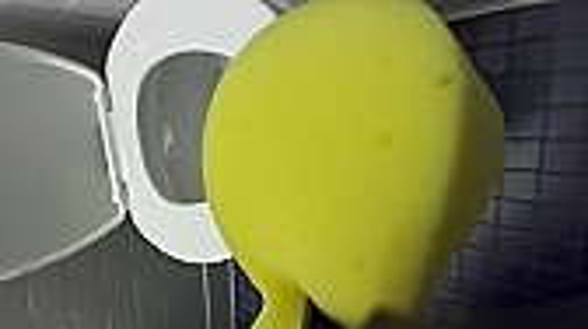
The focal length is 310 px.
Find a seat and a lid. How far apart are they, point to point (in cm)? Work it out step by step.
Seat: pixel (169, 232), depth ≈ 47.0 cm
Lid: pixel (43, 159), depth ≈ 51.0 cm
Offset in the image plane ≈ 25.5 cm
Depth offset = 51.0 − 47.0 = 4.0 cm
Distance = √(offset in the image plane² + depth offset²) = √(25.5² + 4.0²) = 25.8 cm
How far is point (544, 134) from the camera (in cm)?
47.1
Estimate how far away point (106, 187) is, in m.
0.56
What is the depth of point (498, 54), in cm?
50.0
